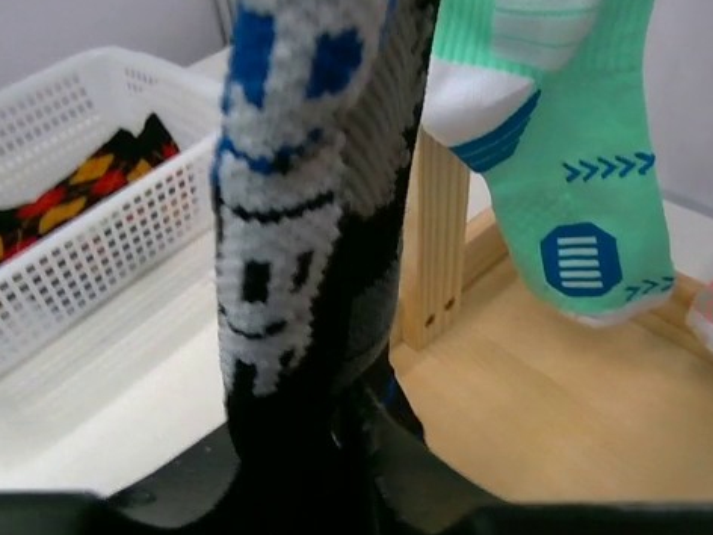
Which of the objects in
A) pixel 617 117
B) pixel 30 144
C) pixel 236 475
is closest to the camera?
pixel 236 475

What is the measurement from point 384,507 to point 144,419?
0.383 m

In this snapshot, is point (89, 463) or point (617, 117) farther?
point (89, 463)

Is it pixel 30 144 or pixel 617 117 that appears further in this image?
pixel 30 144

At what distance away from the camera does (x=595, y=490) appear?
1.141ft

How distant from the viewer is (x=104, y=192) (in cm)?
59.7

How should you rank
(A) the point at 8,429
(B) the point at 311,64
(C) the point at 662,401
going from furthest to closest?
1. (A) the point at 8,429
2. (C) the point at 662,401
3. (B) the point at 311,64

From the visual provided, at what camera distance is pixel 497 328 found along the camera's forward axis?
440 millimetres

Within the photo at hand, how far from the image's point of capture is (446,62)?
27.9cm

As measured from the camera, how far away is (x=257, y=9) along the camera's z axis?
59 mm

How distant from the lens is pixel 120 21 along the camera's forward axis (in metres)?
0.791

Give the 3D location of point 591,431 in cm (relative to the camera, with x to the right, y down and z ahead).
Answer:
(14.9, 10.4, 37.5)

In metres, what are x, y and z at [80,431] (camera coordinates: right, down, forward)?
(-0.198, 0.117, 0.407)

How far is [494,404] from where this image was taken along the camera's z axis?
1.296ft

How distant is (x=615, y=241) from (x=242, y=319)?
299 mm

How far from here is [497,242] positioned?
0.470 m

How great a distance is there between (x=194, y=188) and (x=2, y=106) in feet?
0.779

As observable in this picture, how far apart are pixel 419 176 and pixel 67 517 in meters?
0.303

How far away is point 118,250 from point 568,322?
1.158ft

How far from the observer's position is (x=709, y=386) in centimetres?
39.2

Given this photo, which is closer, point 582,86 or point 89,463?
point 582,86

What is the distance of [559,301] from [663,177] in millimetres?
270

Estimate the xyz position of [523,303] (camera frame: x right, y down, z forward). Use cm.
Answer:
(12.6, 2.7, 45.6)
